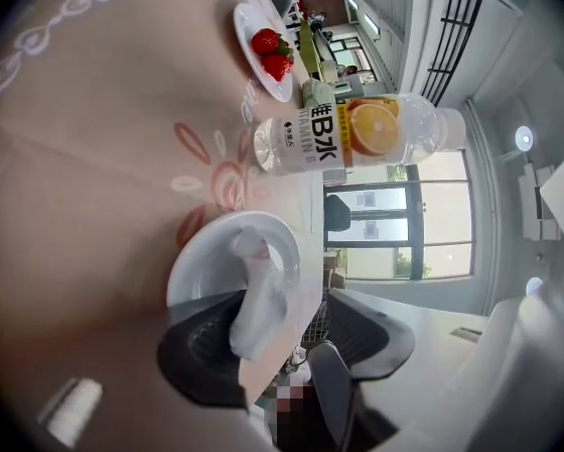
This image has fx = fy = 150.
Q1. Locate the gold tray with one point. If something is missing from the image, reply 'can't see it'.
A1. can't see it

